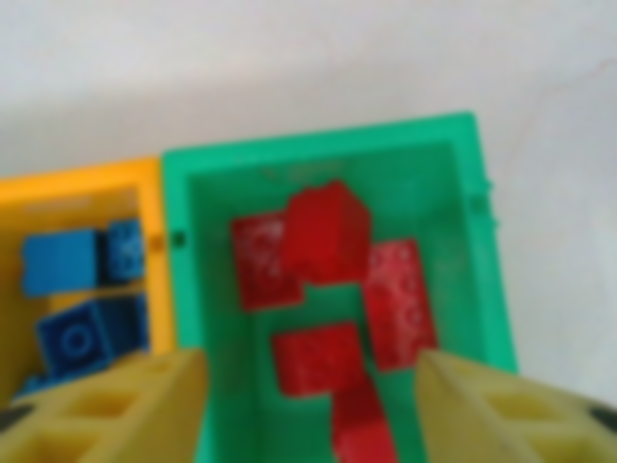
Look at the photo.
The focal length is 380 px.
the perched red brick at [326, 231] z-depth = 16.5 cm
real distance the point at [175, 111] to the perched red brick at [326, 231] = 13.3 cm
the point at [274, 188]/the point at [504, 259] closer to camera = the point at [274, 188]
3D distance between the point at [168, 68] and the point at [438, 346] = 22.4 cm
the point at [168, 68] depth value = 23.4 cm
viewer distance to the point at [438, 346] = 18.9 cm
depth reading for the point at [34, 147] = 23.7 cm
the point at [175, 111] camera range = 23.1 cm
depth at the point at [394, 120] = 22.0 cm
